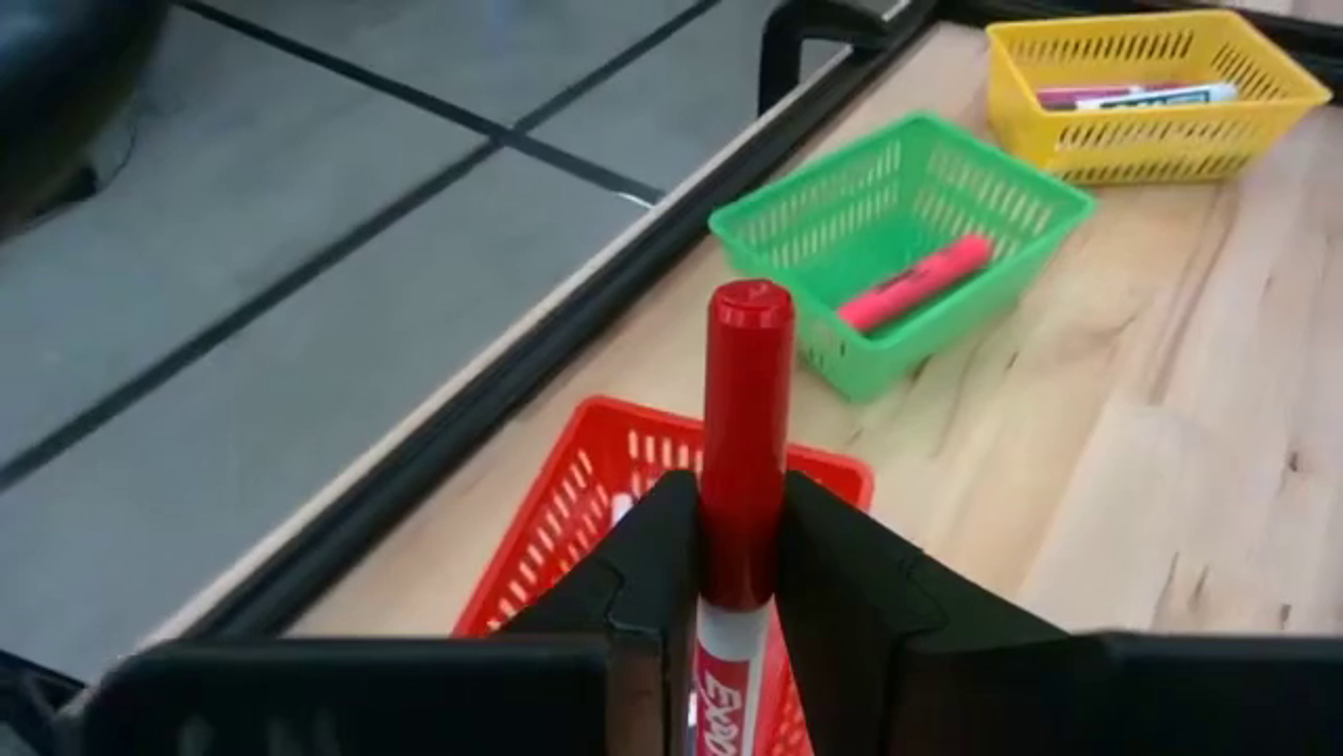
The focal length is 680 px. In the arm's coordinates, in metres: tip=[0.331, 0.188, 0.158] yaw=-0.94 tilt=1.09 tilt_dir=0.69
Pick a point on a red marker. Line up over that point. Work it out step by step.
Red marker: at (745, 444)
Spot straight below the gripper: (738, 502)
Offset right in the image ≈ 0.002 m
Offset up in the image ≈ -0.009 m, ignoring height (the point only appears above the landing spot because of the viewpoint)
Image right, in the arm's axes = (cos(yaw), sin(yaw)) = (cos(-0.94), sin(-0.94)) = (0.590, -0.808)
Image up, in the arm's axes = (-sin(yaw), cos(yaw)) = (0.808, 0.590)
Move = offset right * image right + offset up * image up = 0.002 * (0.590, -0.808) + (-0.009) * (0.808, 0.590) = (-0.006, -0.007) m
Target = tip + move = (0.331, 0.188) + (-0.006, -0.007) = (0.325, 0.181) m
Length of the move = sqrt((-0.006)^2 + (-0.007)^2) = 0.009 m
Already lined up (within 0.02 m)? 0.009 < 0.02, so yes
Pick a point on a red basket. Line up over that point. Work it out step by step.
Red basket: at (550, 551)
Spot straight below the gripper: (738, 502)
Offset right in the image ≈ -0.071 m
Offset up in the image ≈ 0.063 m, ignoring height (the point only appears below the landing spot because of the viewpoint)
Image right, in the arm's axes = (cos(yaw), sin(yaw)) = (cos(-0.94), sin(-0.94)) = (0.590, -0.808)
Image up, in the arm's axes = (-sin(yaw), cos(yaw)) = (0.808, 0.590)
Move = offset right * image right + offset up * image up = -0.071 * (0.590, -0.808) + 0.063 * (0.808, 0.590) = (0.009, 0.095) m
Target = tip + move = (0.331, 0.188) + (0.009, 0.095) = (0.340, 0.283) m
Length of the move = sqrt(0.009^2 + 0.095^2) = 0.095 m
Already lined up (within 0.02 m)? 0.095 >= 0.02, so no
